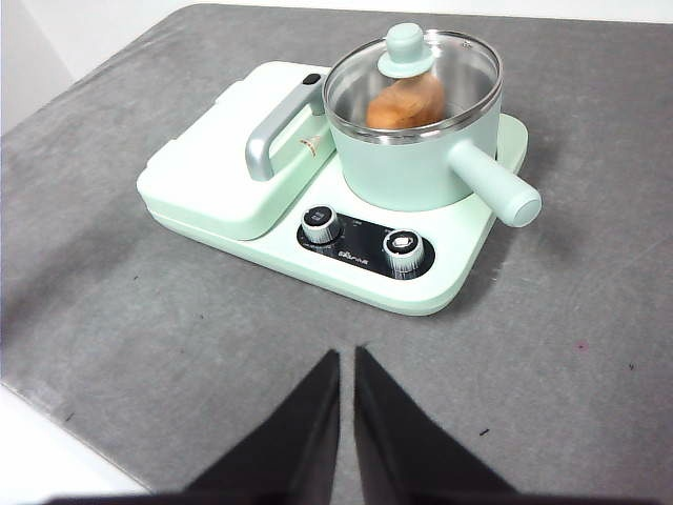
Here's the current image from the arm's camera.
- Ranking the spot at (325, 431) and the orange-brown potato at (405, 102) by distance from the camera, which comes out farther?
(A) the spot at (325, 431)
(B) the orange-brown potato at (405, 102)
- B
- How far away does the spot at (556, 471) sit from the point where this was shot?
(A) 114.9 centimeters
(B) 61.7 centimeters
(C) 33.2 centimeters
- C
- Distance from the orange-brown potato at (405, 102) to the spot at (436, 198)?
(A) 25.9 centimeters
(B) 15.1 centimeters
(C) 44.3 centimeters
(D) 8.8 centimeters
- D
